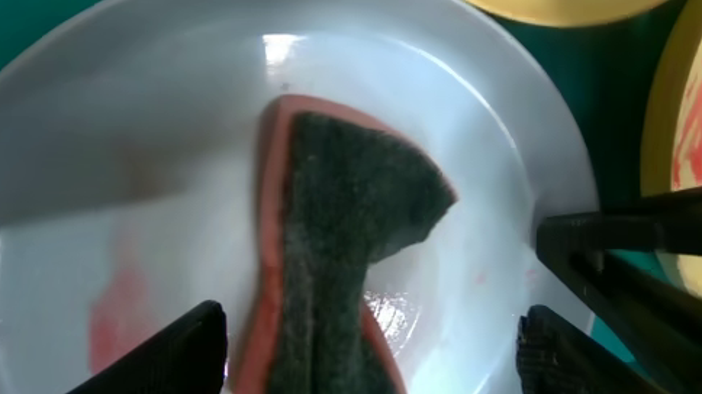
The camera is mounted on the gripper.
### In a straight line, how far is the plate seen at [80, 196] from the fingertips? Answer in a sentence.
The gap between the jaw tips and the plate seen at [80, 196] is about 0.080 meters.

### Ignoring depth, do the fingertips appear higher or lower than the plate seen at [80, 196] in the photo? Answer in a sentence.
In the photo, the fingertips appear lower than the plate seen at [80, 196].

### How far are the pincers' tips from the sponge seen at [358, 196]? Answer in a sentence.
Right now, the sponge seen at [358, 196] is 0.030 meters from the gripper tips.

